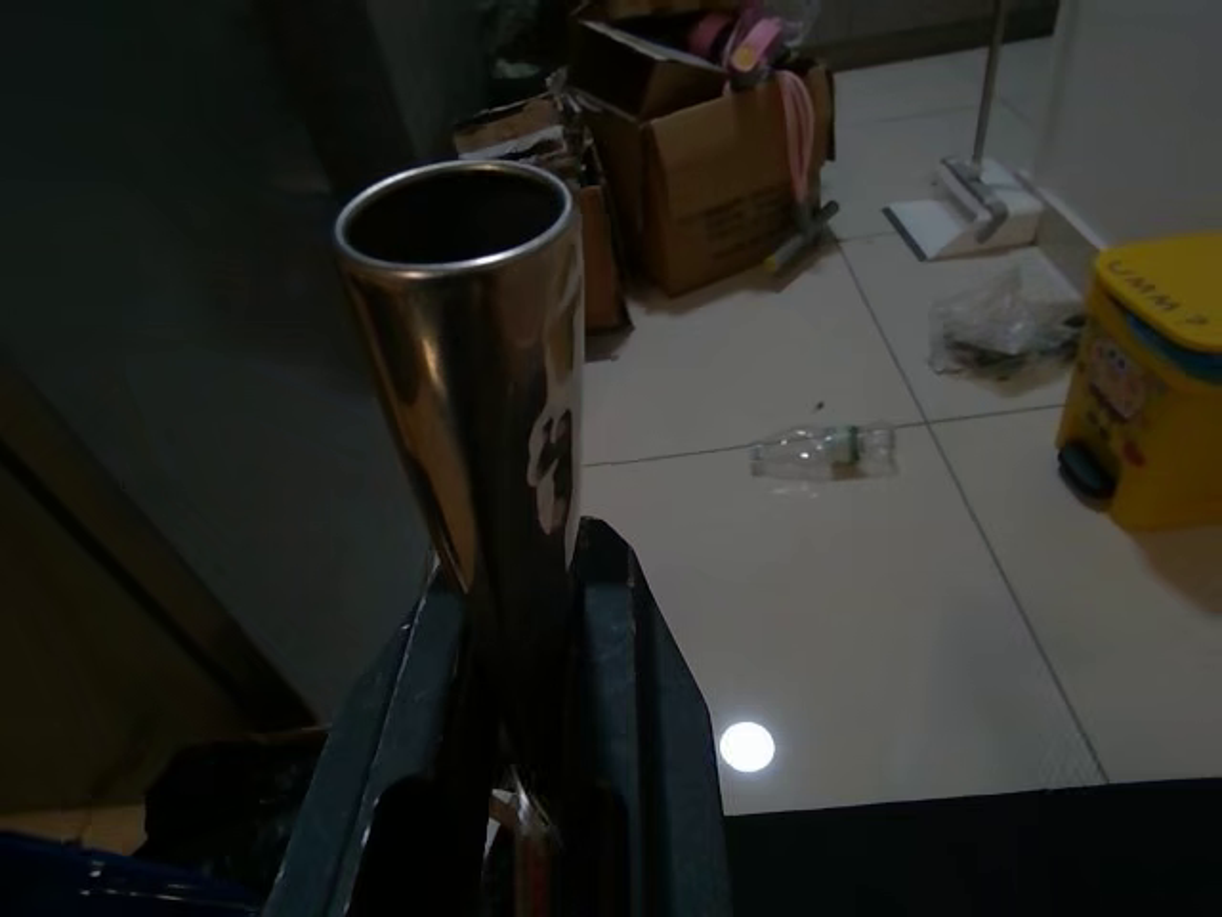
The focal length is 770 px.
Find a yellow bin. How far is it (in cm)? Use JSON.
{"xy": [1156, 375], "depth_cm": 80.2}
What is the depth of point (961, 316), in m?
1.15
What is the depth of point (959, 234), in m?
1.39
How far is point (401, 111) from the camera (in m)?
1.07
